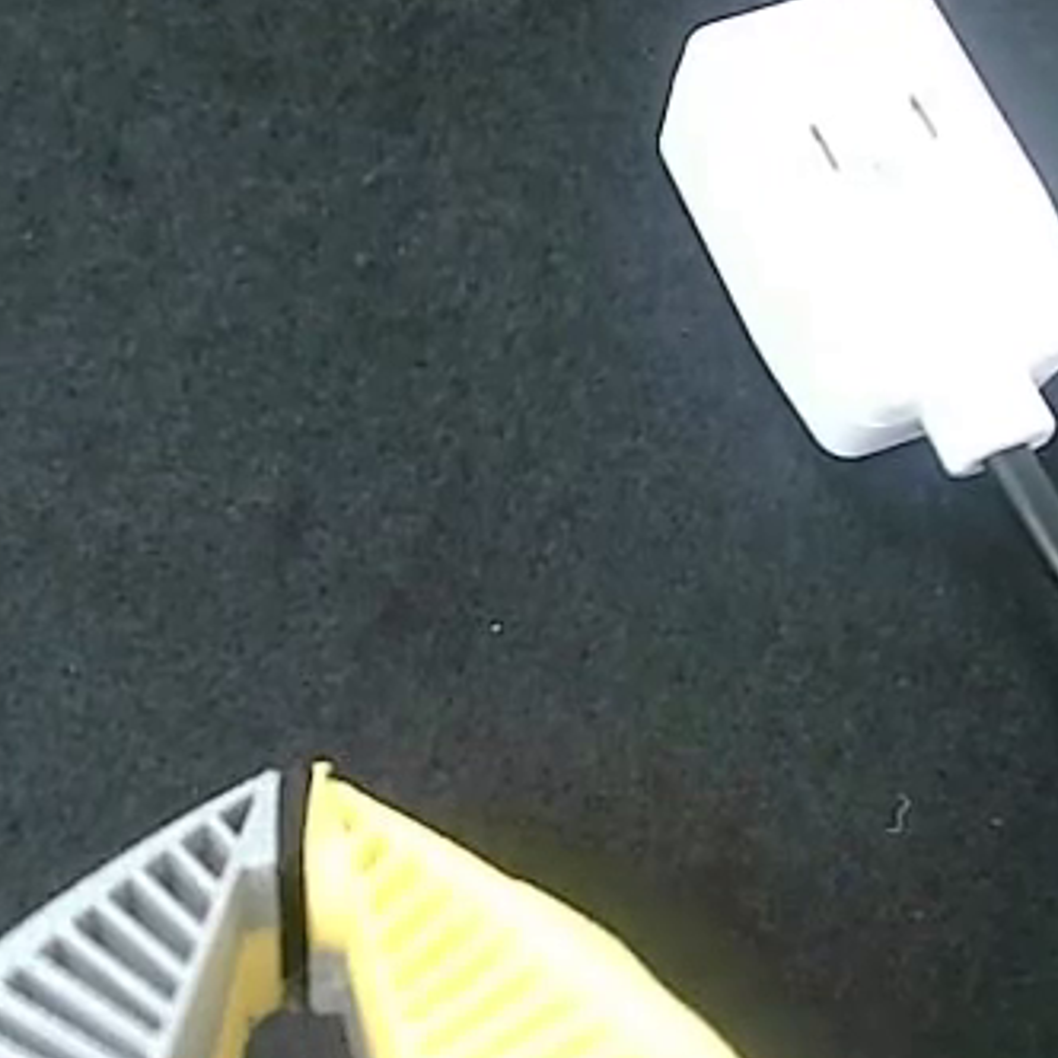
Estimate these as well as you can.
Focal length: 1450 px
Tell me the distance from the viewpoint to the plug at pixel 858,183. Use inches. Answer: 6.1 inches
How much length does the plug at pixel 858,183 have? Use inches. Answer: 2.2 inches
